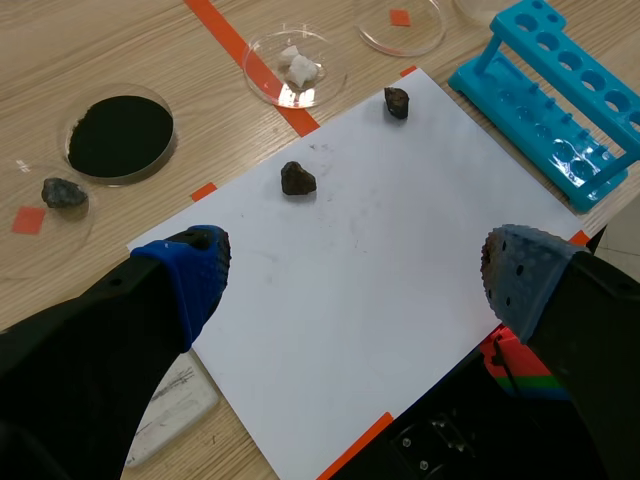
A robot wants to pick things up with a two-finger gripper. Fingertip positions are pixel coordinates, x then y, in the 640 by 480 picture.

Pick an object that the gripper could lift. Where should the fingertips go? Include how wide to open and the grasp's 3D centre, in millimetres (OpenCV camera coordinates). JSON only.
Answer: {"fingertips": [[368, 100], [418, 116]], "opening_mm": 45, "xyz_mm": [61, -120, 340]}

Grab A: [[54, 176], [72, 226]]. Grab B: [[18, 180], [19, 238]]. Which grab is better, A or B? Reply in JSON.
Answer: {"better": "A", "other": "misses"}

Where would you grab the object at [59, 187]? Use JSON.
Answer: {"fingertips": [[40, 221], [94, 177]]}

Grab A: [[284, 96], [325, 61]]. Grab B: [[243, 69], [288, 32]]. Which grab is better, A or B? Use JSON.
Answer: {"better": "A", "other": "misses"}

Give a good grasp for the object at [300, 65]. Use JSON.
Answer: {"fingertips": [[276, 84], [314, 57]]}

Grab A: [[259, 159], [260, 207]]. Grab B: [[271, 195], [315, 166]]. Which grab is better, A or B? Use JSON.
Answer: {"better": "B", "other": "misses"}

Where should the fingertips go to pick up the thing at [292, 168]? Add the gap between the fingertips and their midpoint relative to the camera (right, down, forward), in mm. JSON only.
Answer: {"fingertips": [[298, 160], [299, 207]], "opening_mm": 42, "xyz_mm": [-19, -50, 306]}

